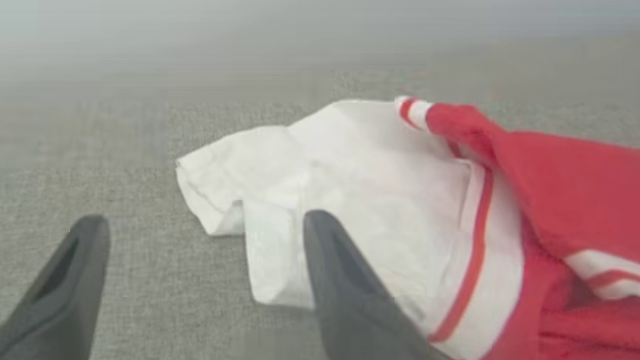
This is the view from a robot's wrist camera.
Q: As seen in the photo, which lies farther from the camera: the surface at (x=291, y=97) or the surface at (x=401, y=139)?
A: The surface at (x=291, y=97).
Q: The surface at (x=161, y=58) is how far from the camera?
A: 42.4 centimetres.
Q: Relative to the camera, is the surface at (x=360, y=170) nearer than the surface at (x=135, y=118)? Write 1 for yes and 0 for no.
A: 1
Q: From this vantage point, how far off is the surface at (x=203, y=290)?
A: 18.1 centimetres.
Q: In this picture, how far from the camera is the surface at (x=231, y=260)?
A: 19.1 centimetres.
